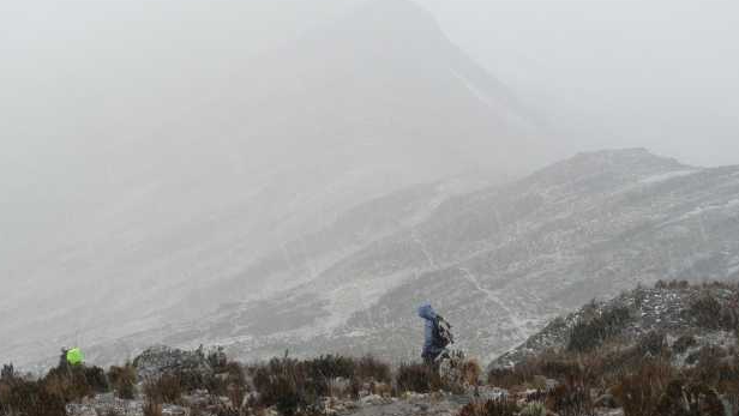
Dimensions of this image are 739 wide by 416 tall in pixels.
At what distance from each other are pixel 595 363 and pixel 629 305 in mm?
6622

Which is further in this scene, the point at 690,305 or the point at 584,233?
the point at 584,233

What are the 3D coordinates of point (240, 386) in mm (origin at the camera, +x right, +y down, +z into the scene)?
(-2320, 3218, 11603)

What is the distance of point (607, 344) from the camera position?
743 inches

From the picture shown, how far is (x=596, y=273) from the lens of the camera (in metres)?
37.6

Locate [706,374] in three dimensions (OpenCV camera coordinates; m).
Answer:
(5.70, 2.83, 10.89)

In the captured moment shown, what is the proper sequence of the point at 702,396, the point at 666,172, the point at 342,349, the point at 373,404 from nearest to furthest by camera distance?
the point at 702,396, the point at 373,404, the point at 342,349, the point at 666,172

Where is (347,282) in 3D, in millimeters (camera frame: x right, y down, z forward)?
(-1615, 5426, 46965)

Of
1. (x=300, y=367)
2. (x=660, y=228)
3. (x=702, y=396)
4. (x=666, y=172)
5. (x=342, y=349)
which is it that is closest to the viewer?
(x=702, y=396)

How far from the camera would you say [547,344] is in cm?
2112

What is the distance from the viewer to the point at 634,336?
749 inches

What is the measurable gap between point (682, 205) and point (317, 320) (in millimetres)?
26141

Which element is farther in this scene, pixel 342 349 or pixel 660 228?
pixel 660 228

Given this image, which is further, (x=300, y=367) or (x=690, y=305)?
(x=690, y=305)

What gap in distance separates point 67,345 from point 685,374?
138 feet

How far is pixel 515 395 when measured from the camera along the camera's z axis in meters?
10.7

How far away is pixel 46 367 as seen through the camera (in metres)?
36.6

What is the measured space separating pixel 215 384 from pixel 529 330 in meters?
23.3

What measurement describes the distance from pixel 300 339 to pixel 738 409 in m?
30.8

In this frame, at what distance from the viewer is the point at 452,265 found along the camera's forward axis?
44592mm

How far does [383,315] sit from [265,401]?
2811 centimetres

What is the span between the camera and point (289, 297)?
46.2 meters

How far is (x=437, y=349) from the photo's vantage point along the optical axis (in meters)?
14.1
